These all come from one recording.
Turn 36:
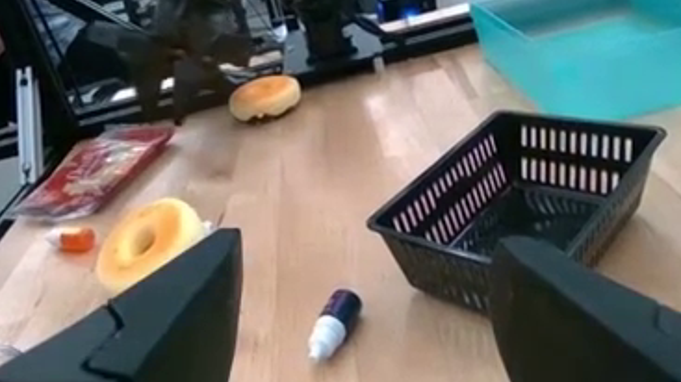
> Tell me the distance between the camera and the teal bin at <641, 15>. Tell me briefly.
0.652 m or so.
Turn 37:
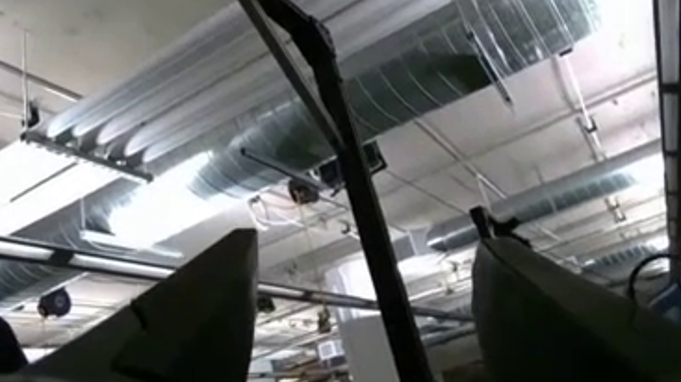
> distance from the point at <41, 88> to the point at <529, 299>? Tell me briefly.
About 3.430 m apart.
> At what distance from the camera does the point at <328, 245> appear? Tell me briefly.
Around 5.684 m.
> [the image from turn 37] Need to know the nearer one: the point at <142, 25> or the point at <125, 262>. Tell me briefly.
The point at <142, 25> is nearer.
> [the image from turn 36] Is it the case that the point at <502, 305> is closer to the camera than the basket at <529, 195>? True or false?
true
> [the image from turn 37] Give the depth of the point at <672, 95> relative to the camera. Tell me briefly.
Looks like 3.024 m.
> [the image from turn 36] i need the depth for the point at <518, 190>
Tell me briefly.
0.429 m from the camera.
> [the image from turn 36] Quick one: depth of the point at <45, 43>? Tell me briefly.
It's roughly 0.712 m from the lens.
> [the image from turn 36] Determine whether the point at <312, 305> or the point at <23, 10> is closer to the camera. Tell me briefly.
Going with the point at <312, 305>.
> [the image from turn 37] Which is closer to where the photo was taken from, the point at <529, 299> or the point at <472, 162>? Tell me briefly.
Looks like the point at <529, 299>.
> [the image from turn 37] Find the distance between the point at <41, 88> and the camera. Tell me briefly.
Approximately 3.066 m.
